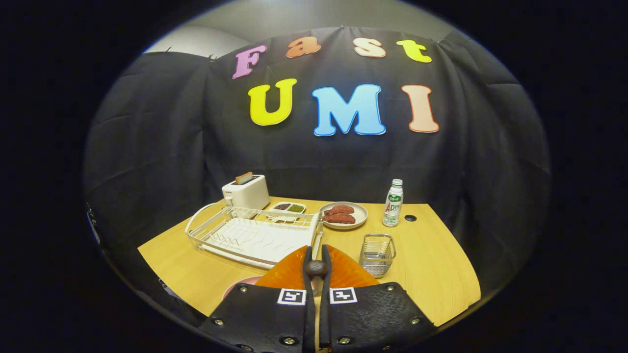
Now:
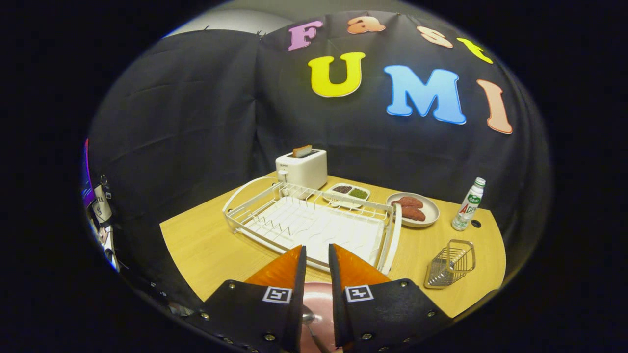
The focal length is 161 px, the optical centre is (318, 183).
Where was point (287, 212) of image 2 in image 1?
[235, 229]
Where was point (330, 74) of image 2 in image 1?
[266, 103]
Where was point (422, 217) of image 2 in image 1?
[351, 220]
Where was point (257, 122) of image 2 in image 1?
[205, 151]
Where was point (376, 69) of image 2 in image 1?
[305, 94]
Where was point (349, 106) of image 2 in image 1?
[282, 132]
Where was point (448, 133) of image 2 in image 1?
[369, 144]
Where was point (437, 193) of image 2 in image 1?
[367, 198]
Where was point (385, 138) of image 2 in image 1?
[314, 157]
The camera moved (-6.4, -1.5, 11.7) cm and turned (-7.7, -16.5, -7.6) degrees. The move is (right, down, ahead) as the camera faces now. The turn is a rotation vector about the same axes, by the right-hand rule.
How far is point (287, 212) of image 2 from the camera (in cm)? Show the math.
In image 1: (235, 229)
Lens distortion: too large to triangulate
Depth ~ 51.1 cm
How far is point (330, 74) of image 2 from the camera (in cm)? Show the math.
In image 1: (266, 103)
Lens distortion: too large to triangulate
Depth ~ 64.3 cm
